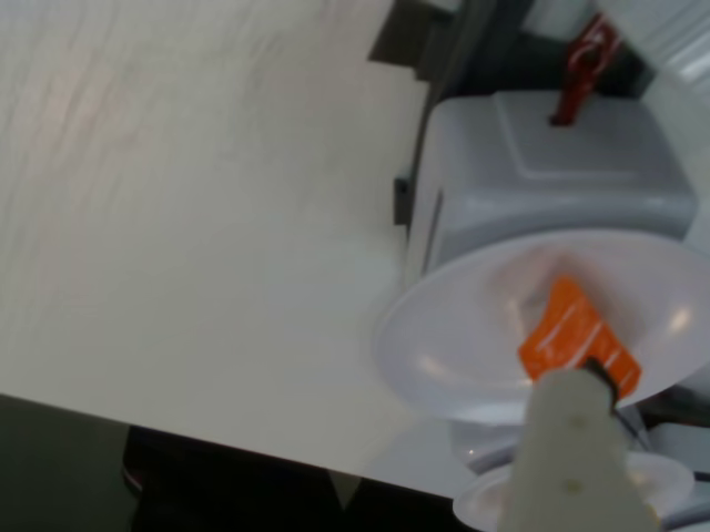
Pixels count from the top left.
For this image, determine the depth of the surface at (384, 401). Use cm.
38.4 centimetres.
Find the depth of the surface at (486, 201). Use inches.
7.4 inches.
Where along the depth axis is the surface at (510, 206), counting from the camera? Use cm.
18.7 centimetres.
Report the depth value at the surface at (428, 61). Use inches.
9.2 inches.
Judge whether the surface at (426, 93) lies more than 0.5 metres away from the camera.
Nope.
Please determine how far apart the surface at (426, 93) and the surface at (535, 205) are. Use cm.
7.5 centimetres.
